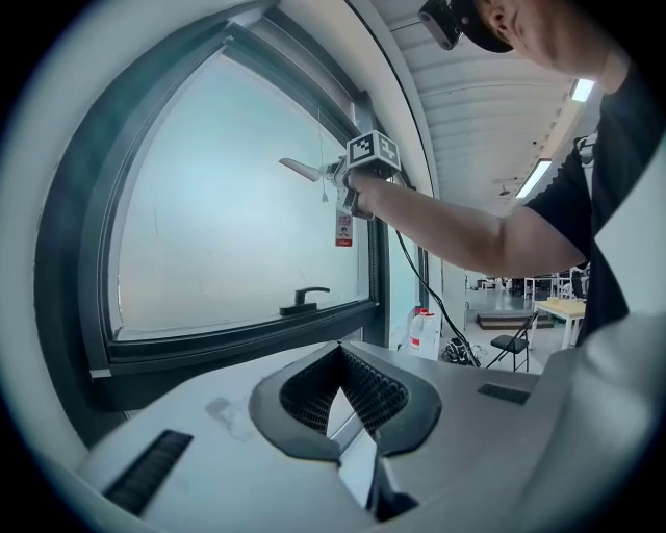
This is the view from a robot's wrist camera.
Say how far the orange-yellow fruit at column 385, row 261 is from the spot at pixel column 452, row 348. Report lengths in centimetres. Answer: Not visible
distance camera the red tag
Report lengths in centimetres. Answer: Approx. 36.9 centimetres
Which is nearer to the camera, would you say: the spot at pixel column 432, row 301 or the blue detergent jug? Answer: Not in this picture
